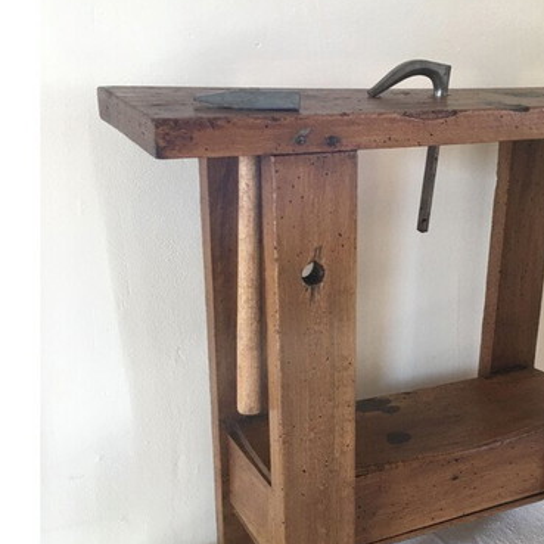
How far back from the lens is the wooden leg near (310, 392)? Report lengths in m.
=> 1.17m
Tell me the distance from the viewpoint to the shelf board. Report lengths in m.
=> 1.29m
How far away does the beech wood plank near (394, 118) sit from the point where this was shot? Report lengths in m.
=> 1.12m
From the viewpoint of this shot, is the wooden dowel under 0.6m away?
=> no
